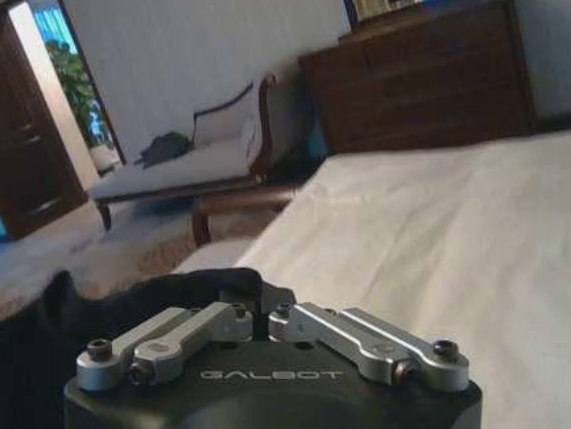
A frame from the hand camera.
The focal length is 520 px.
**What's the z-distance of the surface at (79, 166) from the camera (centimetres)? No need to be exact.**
520 cm

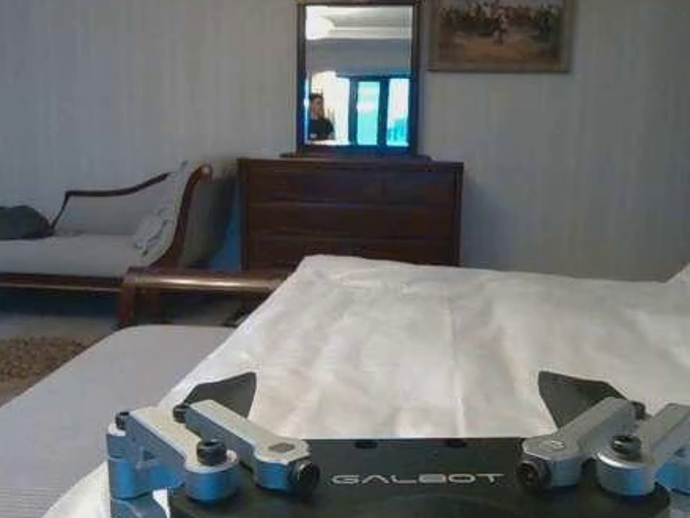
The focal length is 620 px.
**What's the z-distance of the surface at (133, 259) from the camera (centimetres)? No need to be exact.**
315 cm

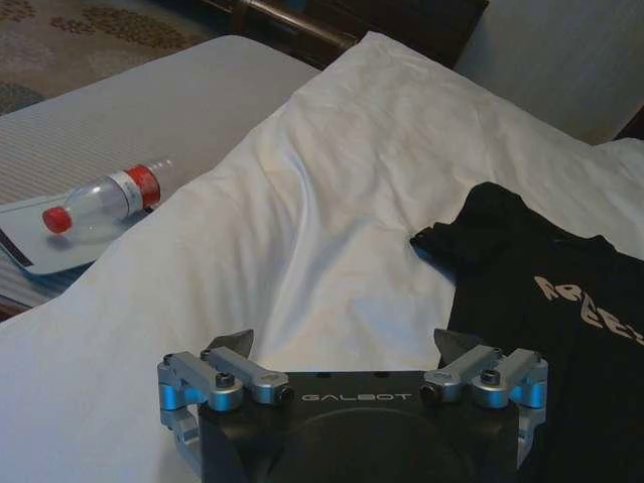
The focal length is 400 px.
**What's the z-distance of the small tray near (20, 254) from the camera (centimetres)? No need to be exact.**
48 cm

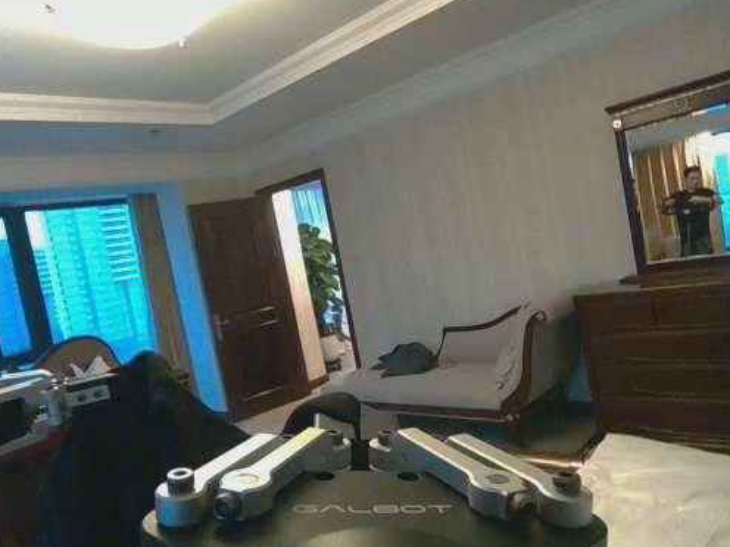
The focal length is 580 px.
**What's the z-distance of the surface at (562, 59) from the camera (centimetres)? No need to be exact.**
357 cm

